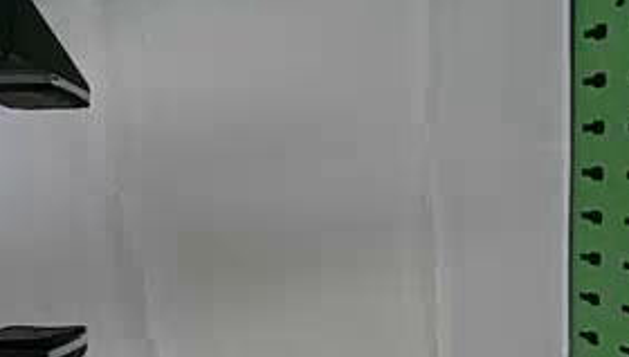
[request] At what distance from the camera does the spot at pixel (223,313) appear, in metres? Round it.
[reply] 0.37 metres
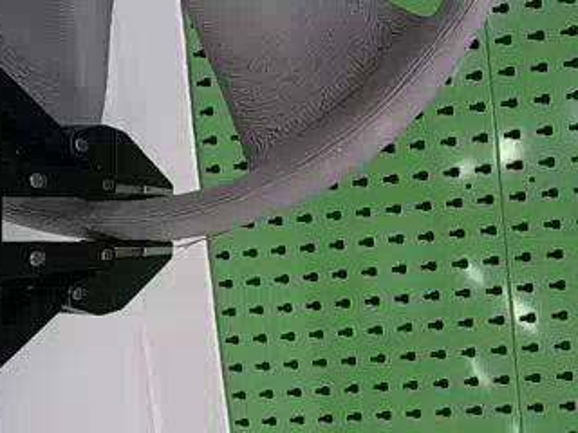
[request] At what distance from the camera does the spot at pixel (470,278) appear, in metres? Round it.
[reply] 0.61 metres
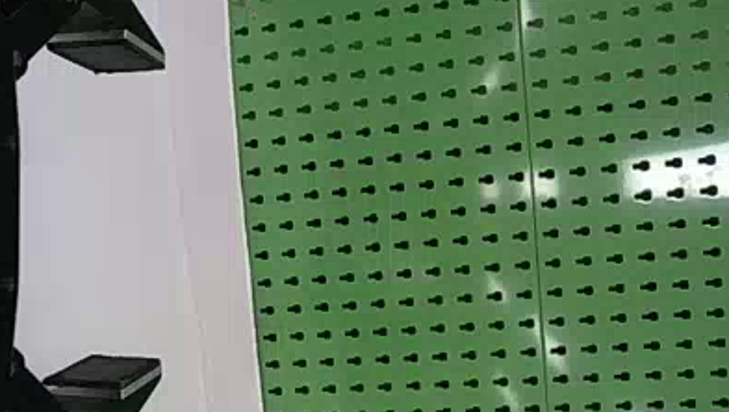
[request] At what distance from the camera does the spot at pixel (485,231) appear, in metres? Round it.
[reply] 0.69 metres
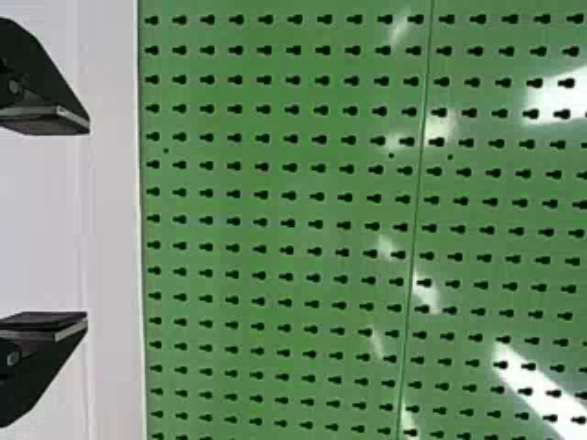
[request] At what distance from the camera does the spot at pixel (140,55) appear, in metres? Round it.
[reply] 0.68 metres
